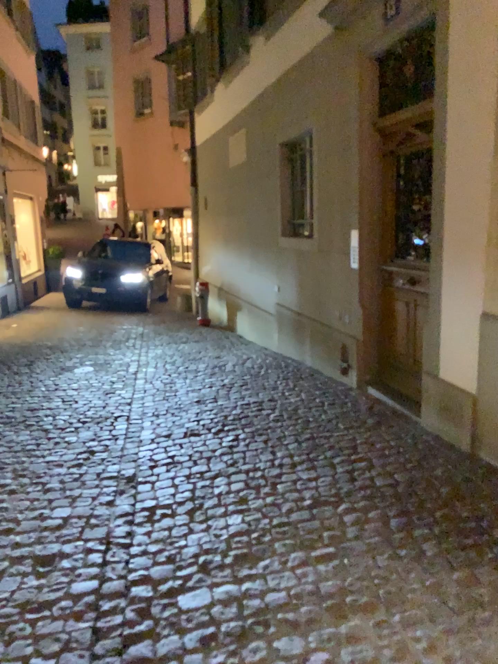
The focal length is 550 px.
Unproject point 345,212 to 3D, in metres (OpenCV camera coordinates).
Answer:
(0.80, -0.93, 4.52)

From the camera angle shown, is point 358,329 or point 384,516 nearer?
point 384,516

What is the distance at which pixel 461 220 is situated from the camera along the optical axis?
300 cm

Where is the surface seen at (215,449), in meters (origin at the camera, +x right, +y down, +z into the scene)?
(-0.21, 0.79, 3.48)

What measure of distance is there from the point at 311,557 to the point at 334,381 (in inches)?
108

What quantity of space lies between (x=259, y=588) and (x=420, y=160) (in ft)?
9.47

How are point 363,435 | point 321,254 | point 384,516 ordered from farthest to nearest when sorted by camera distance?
point 321,254 → point 363,435 → point 384,516

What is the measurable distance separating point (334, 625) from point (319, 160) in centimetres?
376

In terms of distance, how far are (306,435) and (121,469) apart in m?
1.18

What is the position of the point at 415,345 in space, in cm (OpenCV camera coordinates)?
(119, 14, 390)

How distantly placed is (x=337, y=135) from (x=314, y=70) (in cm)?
67

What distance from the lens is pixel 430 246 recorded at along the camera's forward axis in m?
3.21

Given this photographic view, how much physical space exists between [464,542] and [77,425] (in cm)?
288

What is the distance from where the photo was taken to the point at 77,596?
209 centimetres

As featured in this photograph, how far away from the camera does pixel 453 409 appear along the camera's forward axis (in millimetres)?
3148

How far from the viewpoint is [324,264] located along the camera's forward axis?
16.3ft

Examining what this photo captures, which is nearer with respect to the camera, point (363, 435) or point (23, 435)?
point (363, 435)

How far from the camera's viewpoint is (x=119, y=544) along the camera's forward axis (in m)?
2.44

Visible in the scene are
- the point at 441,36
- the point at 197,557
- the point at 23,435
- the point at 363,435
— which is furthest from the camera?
the point at 23,435

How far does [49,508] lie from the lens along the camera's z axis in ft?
9.21

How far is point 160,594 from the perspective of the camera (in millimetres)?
2062

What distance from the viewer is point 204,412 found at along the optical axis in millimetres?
4238
